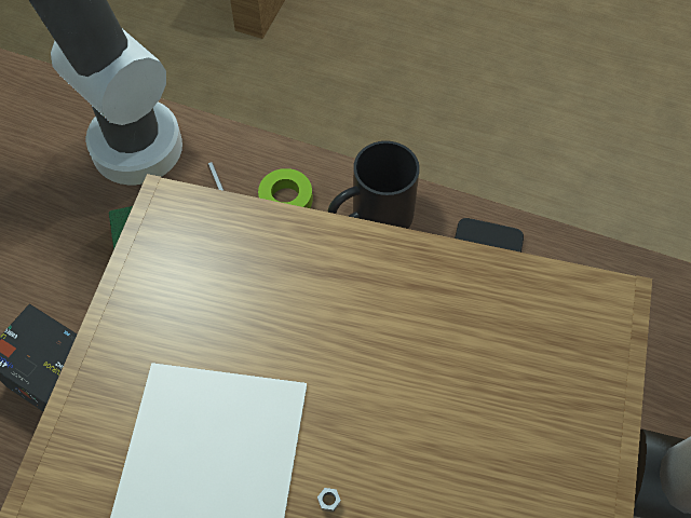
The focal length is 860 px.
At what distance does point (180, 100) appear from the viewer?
2115 mm

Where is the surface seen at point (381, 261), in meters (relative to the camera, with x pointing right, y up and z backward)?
(0.027, -0.002, -0.629)

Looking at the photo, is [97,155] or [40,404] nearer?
[40,404]

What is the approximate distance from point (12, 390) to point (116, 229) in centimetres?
19.7

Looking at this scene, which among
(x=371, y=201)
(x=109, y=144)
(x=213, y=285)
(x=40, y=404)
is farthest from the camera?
(x=109, y=144)

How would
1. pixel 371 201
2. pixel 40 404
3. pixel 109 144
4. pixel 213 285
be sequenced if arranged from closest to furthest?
pixel 213 285
pixel 40 404
pixel 371 201
pixel 109 144

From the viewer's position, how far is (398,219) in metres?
0.930

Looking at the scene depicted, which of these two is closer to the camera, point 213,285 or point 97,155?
point 213,285

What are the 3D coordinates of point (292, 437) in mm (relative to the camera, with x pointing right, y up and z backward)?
(-35, -117, -562)

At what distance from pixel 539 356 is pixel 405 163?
38.6 centimetres

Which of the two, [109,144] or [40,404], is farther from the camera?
[109,144]

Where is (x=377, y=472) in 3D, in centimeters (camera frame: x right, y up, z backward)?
(2.1, -13.8, -55.3)

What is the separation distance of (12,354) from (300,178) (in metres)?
0.361

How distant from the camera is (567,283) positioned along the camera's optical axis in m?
0.620

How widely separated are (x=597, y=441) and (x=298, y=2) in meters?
1.915

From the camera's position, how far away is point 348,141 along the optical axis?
6.736ft

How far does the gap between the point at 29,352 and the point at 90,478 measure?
0.987 feet

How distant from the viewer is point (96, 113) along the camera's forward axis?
926 millimetres

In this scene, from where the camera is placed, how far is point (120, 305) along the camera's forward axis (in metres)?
0.612

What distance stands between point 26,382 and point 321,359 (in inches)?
13.89

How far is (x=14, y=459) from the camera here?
0.838 m

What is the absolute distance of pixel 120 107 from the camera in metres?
0.880

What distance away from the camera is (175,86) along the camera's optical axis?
213.7 cm
